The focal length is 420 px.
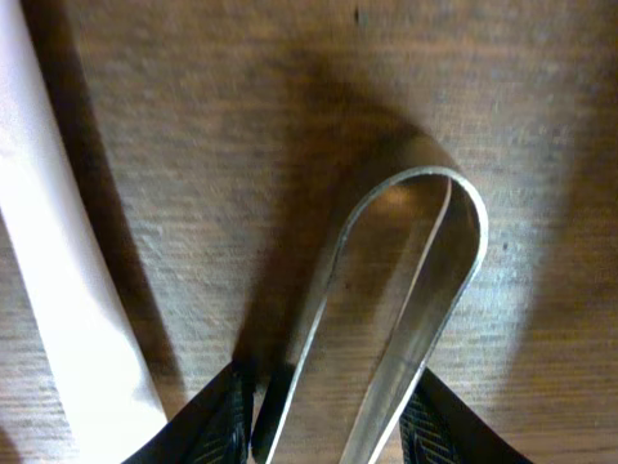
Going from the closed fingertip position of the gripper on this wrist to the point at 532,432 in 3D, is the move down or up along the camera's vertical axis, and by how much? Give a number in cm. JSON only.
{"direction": "down", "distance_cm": 1.9}

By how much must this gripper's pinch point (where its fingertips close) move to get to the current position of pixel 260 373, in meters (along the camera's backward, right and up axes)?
(-0.001, -0.015, 0.002)

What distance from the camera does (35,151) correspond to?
0.069 metres

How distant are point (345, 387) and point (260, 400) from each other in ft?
0.068

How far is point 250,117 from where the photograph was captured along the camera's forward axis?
2.70 inches

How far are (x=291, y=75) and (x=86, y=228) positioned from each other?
0.046m

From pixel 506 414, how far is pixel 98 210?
105 millimetres

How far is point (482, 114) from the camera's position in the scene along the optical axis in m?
0.068

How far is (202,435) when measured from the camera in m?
0.063

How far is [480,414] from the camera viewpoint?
0.341ft

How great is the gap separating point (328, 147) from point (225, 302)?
0.127 feet

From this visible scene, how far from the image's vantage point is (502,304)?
0.285 ft

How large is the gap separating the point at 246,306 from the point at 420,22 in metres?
0.061

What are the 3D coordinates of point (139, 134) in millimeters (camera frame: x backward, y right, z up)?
(-70, -28, 16)

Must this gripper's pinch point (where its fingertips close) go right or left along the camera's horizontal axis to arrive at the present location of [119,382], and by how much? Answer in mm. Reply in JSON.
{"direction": "left", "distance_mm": 46}

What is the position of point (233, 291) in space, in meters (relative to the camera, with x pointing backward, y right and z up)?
(-0.086, -0.015, -0.012)

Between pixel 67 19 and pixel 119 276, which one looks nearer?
pixel 67 19

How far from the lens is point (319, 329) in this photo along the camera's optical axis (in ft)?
0.294

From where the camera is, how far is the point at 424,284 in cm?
8.4

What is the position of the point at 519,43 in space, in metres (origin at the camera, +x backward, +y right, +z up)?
(-0.062, 0.032, 0.029)

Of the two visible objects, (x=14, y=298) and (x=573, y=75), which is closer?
(x=573, y=75)

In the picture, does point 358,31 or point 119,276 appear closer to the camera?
point 358,31

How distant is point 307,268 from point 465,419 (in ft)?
0.125

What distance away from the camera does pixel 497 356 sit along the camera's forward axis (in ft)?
0.308

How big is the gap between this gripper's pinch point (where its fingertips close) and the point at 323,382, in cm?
0.3
